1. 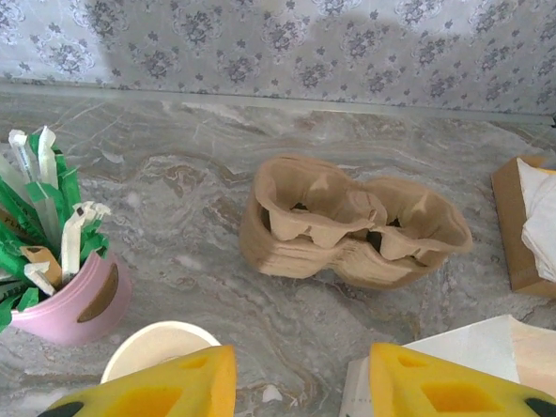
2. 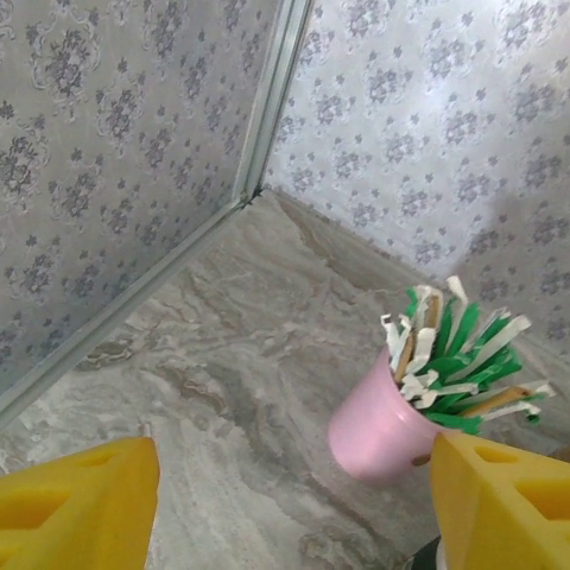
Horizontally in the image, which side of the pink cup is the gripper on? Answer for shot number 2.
left
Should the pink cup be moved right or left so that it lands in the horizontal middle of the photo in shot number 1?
right
